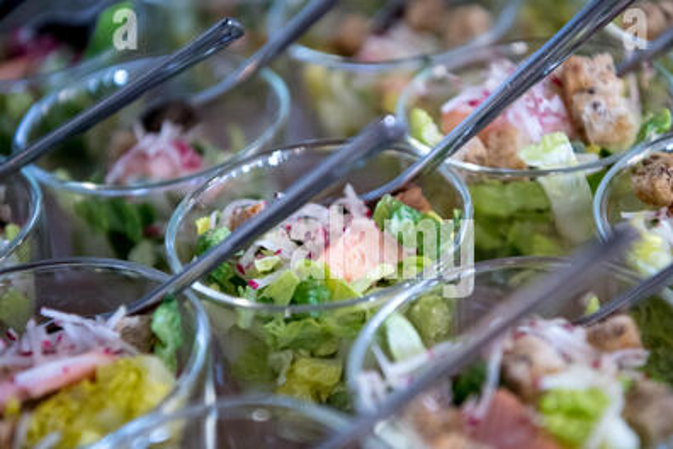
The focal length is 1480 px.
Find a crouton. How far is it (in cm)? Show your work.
Location: (590, 75)
Edge pixels: (559, 75), (617, 77)
Span in pixels = sqrt((617 - 559)**2 + (77 - 75)**2) = 58 px
Real span ~ 1.5 cm
Depth = focal length * real span / span in pixels = 1480 * 1.5 / 58 = 38.3 cm
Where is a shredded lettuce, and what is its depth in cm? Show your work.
Location: (563, 186)
Edge pixels: (544, 135), (583, 240)
Span in pixels = sqrt((583 - 544)**2 + (240 - 135)**2) = 112 px
Real span ~ 2.6 cm
Depth = focal length * real span / span in pixels = 1480 * 2.6 / 112 = 34.4 cm
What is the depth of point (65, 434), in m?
0.285
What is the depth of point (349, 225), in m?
0.342
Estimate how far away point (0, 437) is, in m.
0.287
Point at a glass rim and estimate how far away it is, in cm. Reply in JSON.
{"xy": [216, 407], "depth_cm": 28.0}
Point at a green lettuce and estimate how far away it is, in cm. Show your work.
Location: (167, 332)
Edge pixels: (167, 300), (172, 371)
Span in pixels = sqrt((172 - 167)**2 + (371 - 300)**2) = 71 px
Real span ~ 1.5 cm
Depth = focal length * real span / span in pixels = 1480 * 1.5 / 71 = 31.3 cm
